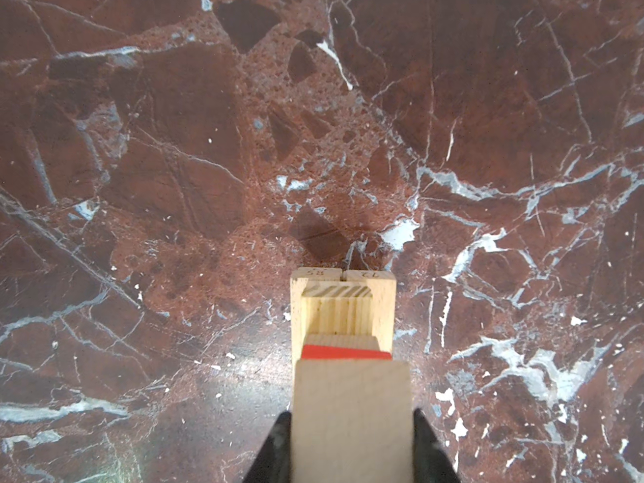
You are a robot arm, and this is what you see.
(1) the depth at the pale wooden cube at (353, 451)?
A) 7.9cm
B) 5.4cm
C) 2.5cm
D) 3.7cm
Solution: A)
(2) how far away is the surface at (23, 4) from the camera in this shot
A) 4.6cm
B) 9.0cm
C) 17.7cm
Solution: C)
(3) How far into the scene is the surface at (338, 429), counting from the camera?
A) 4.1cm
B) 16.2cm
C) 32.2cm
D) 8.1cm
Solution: D)
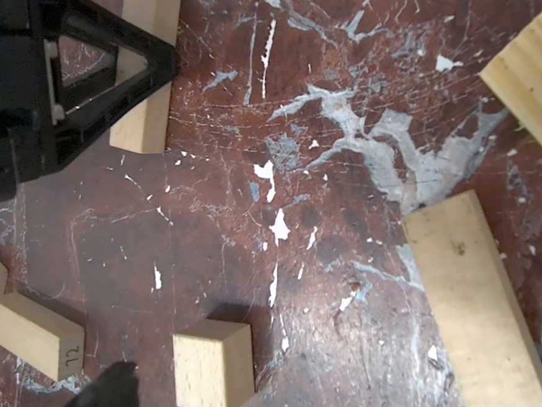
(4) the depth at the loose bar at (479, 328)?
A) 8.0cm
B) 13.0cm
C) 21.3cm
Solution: B)
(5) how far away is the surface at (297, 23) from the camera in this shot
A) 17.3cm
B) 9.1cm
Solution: A)
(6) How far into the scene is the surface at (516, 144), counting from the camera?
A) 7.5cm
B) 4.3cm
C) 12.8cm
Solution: C)
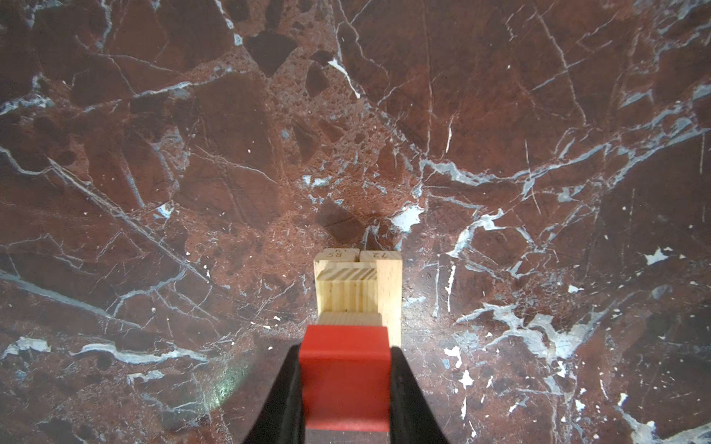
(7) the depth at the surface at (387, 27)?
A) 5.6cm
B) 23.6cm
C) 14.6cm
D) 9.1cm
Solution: C)
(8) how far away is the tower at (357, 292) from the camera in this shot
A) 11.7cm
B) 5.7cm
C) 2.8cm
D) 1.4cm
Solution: A)
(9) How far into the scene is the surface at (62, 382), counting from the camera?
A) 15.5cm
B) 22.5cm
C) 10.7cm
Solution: B)
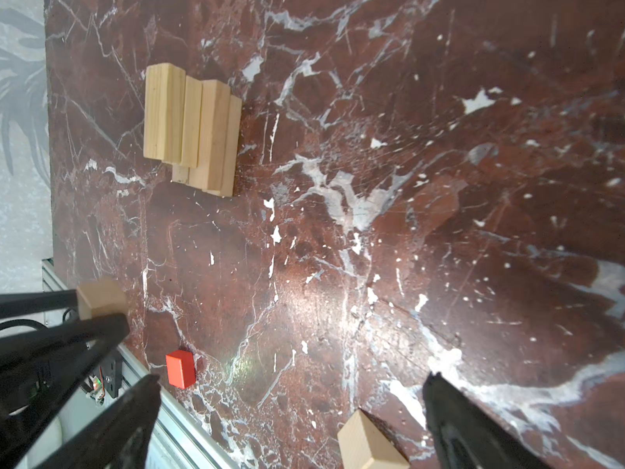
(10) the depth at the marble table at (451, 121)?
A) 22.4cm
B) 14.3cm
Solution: B)
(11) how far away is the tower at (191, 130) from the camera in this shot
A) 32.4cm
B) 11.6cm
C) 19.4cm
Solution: C)
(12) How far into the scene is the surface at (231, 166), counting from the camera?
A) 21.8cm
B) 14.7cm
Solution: A)
